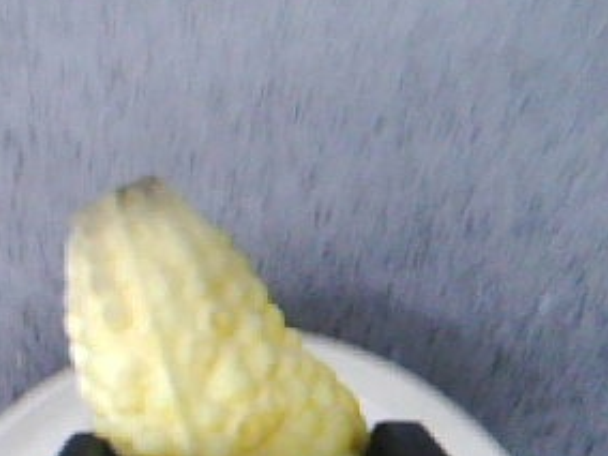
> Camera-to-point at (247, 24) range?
The depth is 354 mm.
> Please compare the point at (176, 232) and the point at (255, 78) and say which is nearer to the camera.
the point at (176, 232)
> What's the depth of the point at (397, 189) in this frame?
Roughly 341 mm.
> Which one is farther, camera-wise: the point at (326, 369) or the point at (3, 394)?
That would be the point at (3, 394).
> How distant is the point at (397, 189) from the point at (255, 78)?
About 59 mm apart.
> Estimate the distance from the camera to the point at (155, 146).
That's 342 mm.
